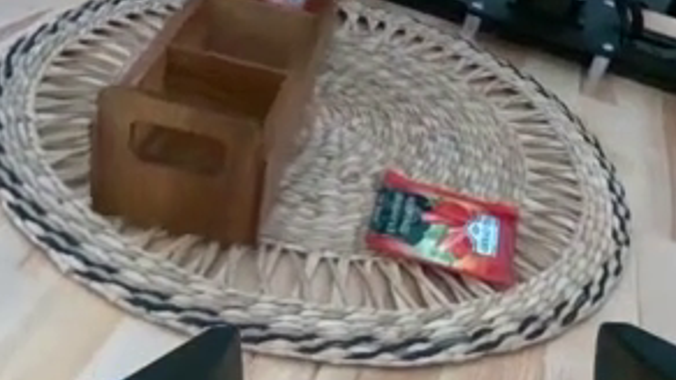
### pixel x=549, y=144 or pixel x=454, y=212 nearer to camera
pixel x=454, y=212

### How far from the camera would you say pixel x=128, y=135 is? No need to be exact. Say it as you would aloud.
thirty-four centimetres

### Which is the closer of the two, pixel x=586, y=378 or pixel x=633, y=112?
pixel x=586, y=378

